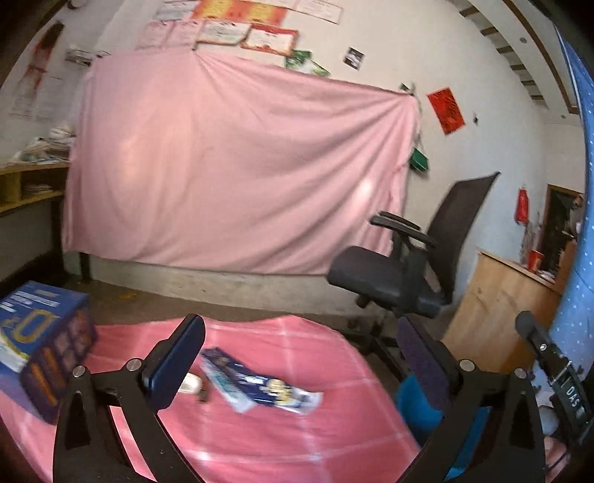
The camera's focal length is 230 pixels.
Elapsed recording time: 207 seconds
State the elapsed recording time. 207 seconds
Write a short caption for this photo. A lived-in room seen past a robot gripper
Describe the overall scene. A gripper reaches over a pink checked cloth holding a blue box and some blue and white packets. Behind it, a black office chair stands near a large pink cloth hung along a pale wall. Papers are stuck up on the wall, and there is wooden furniture on both sides of the room.
What's the camera's distance to the pink sheet located at (230, 171) in cm? Answer in a sentence. It's roughly 98.5 cm from the lens.
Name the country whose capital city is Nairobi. Kenya
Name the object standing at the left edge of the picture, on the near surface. It is a blue box with printed packaging.
Is the pink checked tablecloth located at (282, 438) nearer to the camera than the black office chair located at (405, 268), or the other way round? Answer in a sentence. It's the pink checked tablecloth.
For this image, determine the depth of the point located at (260, 386). I need it in cm. Answer in a sentence. It's roughly 22.6 cm from the lens.
